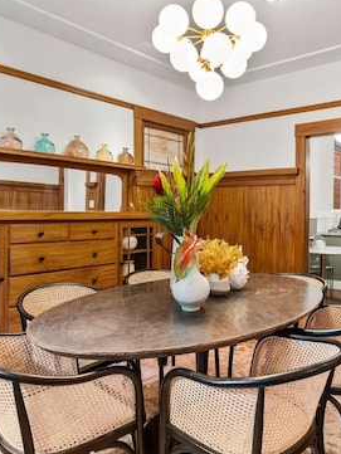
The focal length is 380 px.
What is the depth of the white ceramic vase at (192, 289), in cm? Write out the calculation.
Opposite edges: (193, 266), (193, 312)
True size ≈ 20.8 cm
Size in pixels = 312 − 266 = 46 px
Distance from the camera = focal length × true size / size in pixels = 380 × 20.8 / 46 = 171.8 cm
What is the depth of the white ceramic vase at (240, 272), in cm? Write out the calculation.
Opposite edges: (240, 257), (240, 289)
True size ≈ 18.8 cm
Size in pixels = 289 − 257 = 32 px
Distance from the camera = focal length × true size / size in pixels = 380 × 18.8 / 32 = 223.2 cm
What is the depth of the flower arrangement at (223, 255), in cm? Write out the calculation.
Opposite edges: (198, 255), (244, 255)
True size ≈ 25.0 cm
Size in pixels = 244 − 198 = 46 px
Distance from the camera = focal length × true size / size in pixels = 380 × 25.0 / 46 = 206.5 cm
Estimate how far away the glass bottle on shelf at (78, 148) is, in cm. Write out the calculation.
Opposite edges: (64, 151), (89, 151)
True size ≈ 23.6 cm
Size in pixels = 89 − 64 = 25 px
Distance from the camera = focal length × true size / size in pixels = 380 × 23.6 / 25 = 358.7 cm
